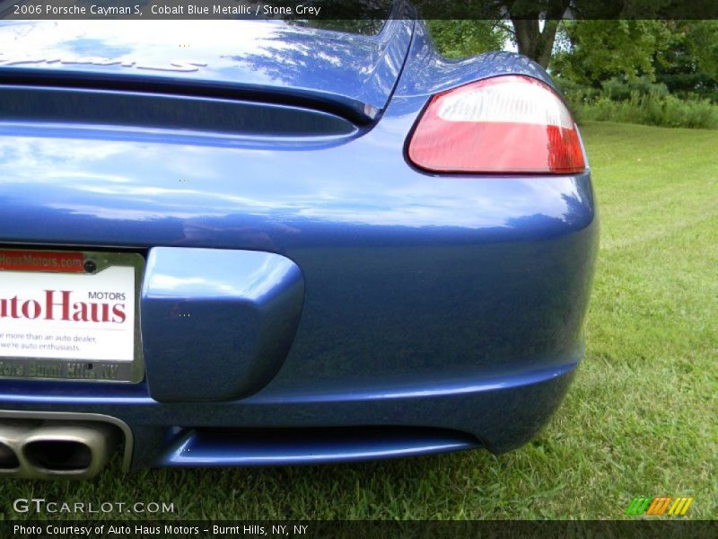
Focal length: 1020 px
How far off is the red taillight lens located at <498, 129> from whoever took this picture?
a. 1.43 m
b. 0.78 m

a.

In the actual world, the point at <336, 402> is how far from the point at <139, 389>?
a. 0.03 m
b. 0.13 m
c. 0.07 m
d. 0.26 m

d.

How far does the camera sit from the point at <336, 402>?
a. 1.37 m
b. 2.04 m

a.

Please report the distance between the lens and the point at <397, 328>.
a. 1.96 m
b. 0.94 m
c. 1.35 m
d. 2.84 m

c.

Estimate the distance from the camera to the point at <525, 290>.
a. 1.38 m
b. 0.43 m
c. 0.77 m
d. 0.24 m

a.

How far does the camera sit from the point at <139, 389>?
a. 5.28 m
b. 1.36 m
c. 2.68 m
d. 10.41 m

b.

